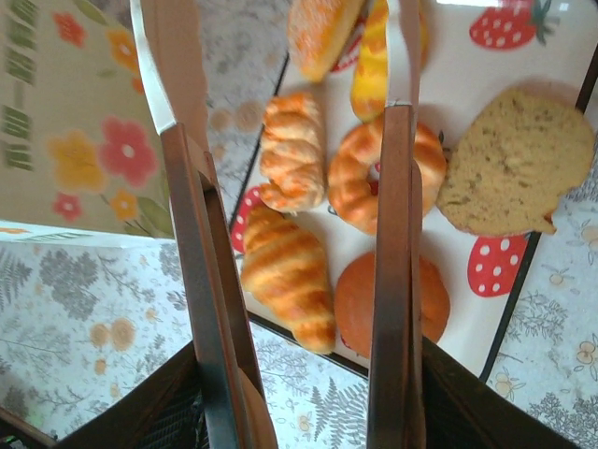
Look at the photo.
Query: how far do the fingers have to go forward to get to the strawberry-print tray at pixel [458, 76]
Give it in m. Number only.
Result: 0.276
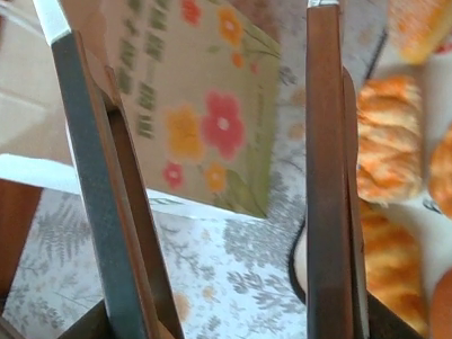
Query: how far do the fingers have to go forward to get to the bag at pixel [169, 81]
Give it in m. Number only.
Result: 0.288
